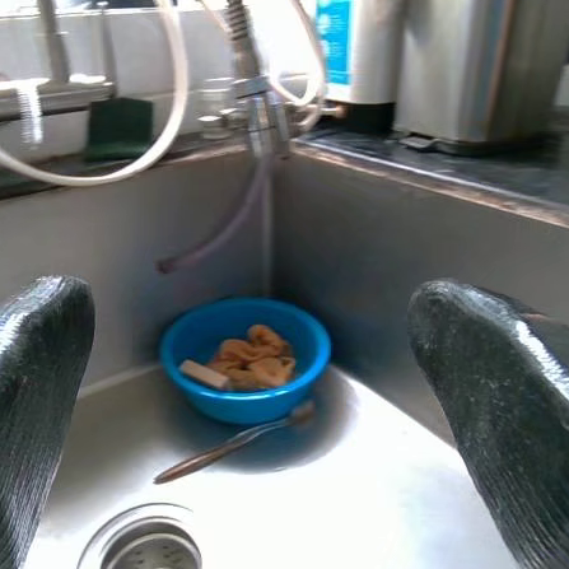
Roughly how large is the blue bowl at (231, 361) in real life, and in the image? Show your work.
Actual span ≈ 15.9 cm
Edge pixels: (162, 361), (327, 361)
Apparent span = 327 - 162 = 165 px
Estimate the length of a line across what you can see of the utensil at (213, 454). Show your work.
Actual span ≈ 16.2 cm
Edge pixels: (154, 482), (313, 408)
Apparent span = √((313 - 154)² + (482 - 408)²) = 175 px
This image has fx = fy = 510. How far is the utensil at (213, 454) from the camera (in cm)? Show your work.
Depth = focal length × actual span / apparent span = 510 × 16.2 / 175 = 47.2 cm
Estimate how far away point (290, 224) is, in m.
0.54
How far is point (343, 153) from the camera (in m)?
0.46
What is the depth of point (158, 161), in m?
0.48
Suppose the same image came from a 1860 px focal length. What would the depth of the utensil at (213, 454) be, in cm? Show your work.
Depth = focal length × actual span / apparent span = 1860 × 16.2 / 175 = 172.2 cm
